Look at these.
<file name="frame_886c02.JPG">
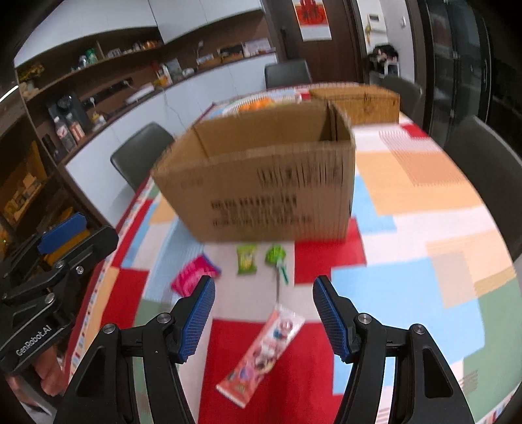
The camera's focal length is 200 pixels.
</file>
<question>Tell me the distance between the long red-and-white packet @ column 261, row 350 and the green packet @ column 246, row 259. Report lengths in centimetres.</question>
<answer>12.2</answer>
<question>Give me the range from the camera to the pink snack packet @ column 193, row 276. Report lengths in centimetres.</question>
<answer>25.4</answer>
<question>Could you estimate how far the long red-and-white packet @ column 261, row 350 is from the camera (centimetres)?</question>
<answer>18.9</answer>
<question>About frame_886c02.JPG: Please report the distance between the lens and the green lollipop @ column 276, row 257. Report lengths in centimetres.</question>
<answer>25.2</answer>
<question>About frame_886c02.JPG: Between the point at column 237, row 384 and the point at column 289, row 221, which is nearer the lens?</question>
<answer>point at column 237, row 384</answer>
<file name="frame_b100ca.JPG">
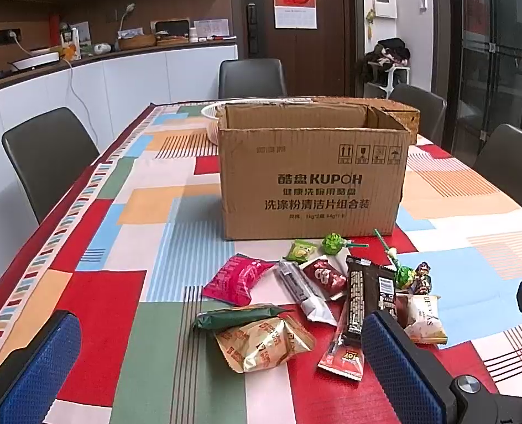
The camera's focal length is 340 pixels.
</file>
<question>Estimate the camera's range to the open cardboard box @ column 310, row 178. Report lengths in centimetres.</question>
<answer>40.0</answer>
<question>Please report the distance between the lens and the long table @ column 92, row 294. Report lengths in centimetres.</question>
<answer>34.7</answer>
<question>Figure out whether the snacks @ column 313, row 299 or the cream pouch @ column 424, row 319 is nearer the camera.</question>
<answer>cream pouch</answer>
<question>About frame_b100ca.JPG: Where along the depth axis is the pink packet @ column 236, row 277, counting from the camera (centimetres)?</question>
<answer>34.5</answer>
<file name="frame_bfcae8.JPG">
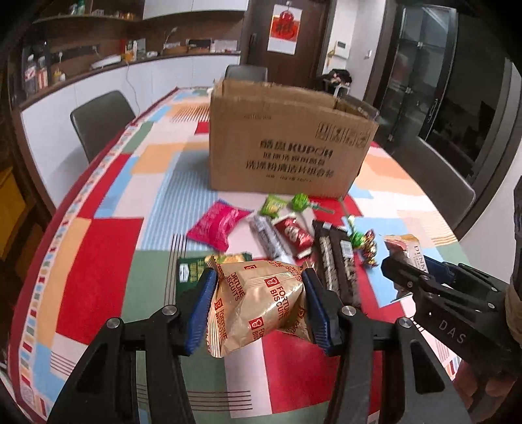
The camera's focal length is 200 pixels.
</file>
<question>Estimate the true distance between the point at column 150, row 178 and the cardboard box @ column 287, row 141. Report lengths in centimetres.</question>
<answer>24.2</answer>
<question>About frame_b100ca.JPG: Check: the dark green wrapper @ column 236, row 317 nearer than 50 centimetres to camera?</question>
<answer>Yes</answer>
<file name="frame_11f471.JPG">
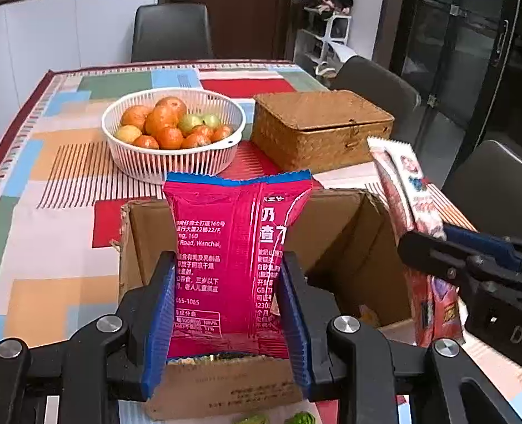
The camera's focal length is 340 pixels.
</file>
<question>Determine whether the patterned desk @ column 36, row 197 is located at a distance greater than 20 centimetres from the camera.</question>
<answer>Yes</answer>
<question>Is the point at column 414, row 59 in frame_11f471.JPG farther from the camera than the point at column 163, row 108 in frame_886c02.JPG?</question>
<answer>Yes</answer>
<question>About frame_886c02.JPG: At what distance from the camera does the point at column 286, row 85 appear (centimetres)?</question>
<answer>134.9</answer>
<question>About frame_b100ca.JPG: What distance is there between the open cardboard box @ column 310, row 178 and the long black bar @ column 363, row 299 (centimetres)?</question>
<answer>15.8</answer>
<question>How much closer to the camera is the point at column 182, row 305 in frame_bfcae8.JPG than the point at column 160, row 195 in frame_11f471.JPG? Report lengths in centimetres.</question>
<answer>43.7</answer>
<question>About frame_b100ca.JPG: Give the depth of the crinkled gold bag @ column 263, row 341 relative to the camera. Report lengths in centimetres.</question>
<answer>25.5</answer>
